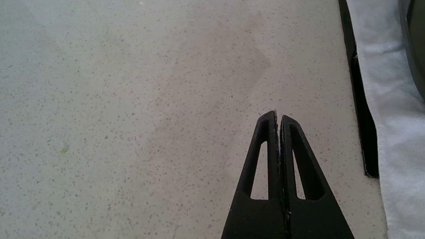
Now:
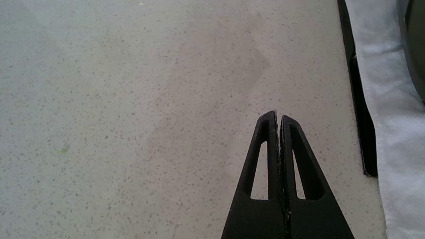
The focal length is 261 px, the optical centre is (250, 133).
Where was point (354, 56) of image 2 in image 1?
[355, 56]
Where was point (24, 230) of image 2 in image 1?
[23, 231]
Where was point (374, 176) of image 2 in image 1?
[375, 177]
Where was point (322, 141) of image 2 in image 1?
[323, 141]
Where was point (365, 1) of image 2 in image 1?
[366, 1]
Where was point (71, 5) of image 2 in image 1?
[70, 4]
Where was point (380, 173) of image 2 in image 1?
[381, 173]
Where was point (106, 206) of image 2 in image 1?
[106, 207]
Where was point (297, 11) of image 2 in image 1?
[298, 11]
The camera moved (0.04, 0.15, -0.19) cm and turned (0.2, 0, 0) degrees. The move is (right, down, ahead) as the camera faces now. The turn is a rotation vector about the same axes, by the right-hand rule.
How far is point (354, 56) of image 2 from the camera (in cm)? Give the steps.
In image 1: (355, 56)
Lens distortion: small
Corrected for the turn = (355, 56) rotated by (-0.2, 0, 0) degrees = (355, 57)
Shift in x = 355 - 354 = 1 px, too small to triangulate
Depth ≈ 40.4 cm
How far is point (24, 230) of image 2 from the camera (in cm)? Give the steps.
In image 1: (23, 231)
Lens distortion: small
Corrected for the turn = (23, 231) rotated by (-0.2, 0, 0) degrees = (23, 232)
Shift in y = 232 - 230 = 2 px, too small to triangulate
Depth ≈ 29.9 cm
